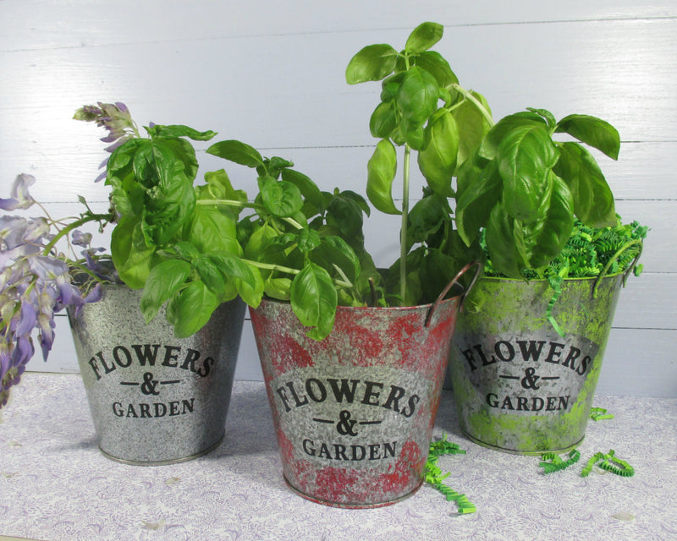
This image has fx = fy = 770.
Let me know whether the green painted bucket near (531, 362) exceeds 6 cm in width.
1) No 2) Yes
2
Can u tell how long the galvanized metal bucket near (355, 397) is
1) 65.0 cm 2) 34.7 cm 3) 9.9 cm 4) 18.5 cm
4
How broad is the galvanized metal bucket near (355, 397)?
1) 7.7 cm 2) 12.2 cm 3) 19.3 cm 4) 30.5 cm
2
If you stretched a string from the green painted bucket near (531, 362) straight to the galvanized metal bucket near (355, 397), how long would it be?
1) 8.9 cm 2) 15.5 cm 3) 27.0 cm
2
Before I do anything, I need to know how wide the silver metal planter near (155, 379) is.
1) 31.0 cm 2) 14.1 cm
2
How far from the camera would you say the silver metal planter near (155, 379) is?
1) 56.1 cm 2) 98.6 cm
1
how far away is the green painted bucket near (531, 362) from the camera in this shot
1) 9.5 cm 2) 31.6 cm 3) 17.3 cm 4) 57.7 cm
4
